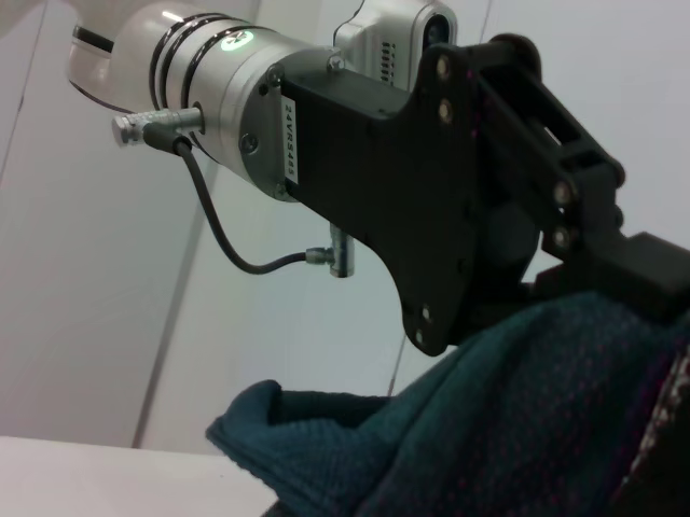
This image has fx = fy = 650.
So is the surface at column 77, row 470 further from the camera than 1000 mm, would you say?
No
Which of the two, the surface at column 84, row 198 or the surface at column 389, row 319, is further from the camera?
surface at column 84, row 198
distance from the surface at column 389, row 319 to the surface at column 77, row 470 (mm)? Leave out the unit.
314
how far past the surface at column 303, row 335 is the surface at column 260, row 260, depth-wise
[mm] Leave out the unit.
138
Calculate the distance from the surface at column 303, row 335 to the surface at column 84, row 198. [mm] Leave out the unit.
580
Estimate depth: the surface at column 14, row 259. [mm] Leave out the unit.
1097
Let me know the depth of the surface at column 163, row 366. [mm] Leave out the unit.
1157
